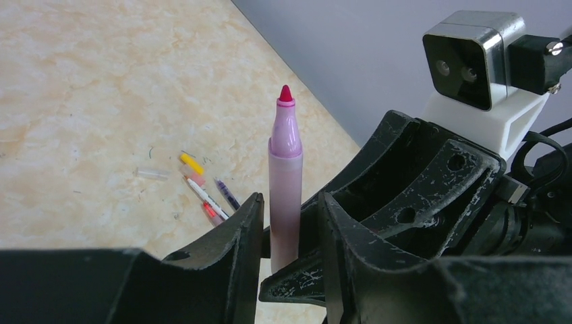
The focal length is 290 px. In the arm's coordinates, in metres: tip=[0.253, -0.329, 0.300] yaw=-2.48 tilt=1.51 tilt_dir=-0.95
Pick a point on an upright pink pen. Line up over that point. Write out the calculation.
Upright pink pen: pixel (285, 182)
Going straight down, the gripper lands at: (170, 298)
Gap right in the image ≈ -0.016 m, ignoring height (the point only appears right of the landing spot because of the viewpoint)
Gap up in the image ≈ -0.006 m, ignoring height (the point only appears above the landing spot because of the viewpoint)
Image right, in the arm's axes = (cos(yaw), sin(yaw)) = (cos(-2.48), sin(-2.48)) = (-0.789, -0.614)
Image up, in the arm's axes = (-sin(yaw), cos(yaw)) = (0.614, -0.789)
Move = gap right × image right + gap up × image up = -0.016 × (-0.789, -0.614) + (-0.006) × (0.614, -0.789) = (0.009, 0.015) m
Goal = tip + move = (0.253, -0.329) + (0.009, 0.015) = (0.262, -0.314) m
Length of the move = √(0.009² + 0.015²) = 0.017 m
Lined up already (within 0.02 m)? 0.017 < 0.02, so yes
